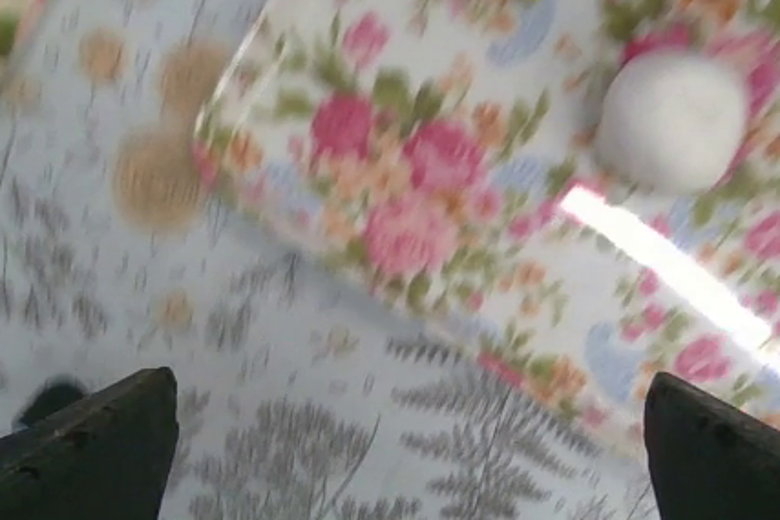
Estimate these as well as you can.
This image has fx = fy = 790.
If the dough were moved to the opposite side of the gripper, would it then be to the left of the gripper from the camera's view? yes
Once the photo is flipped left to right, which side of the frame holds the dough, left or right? left
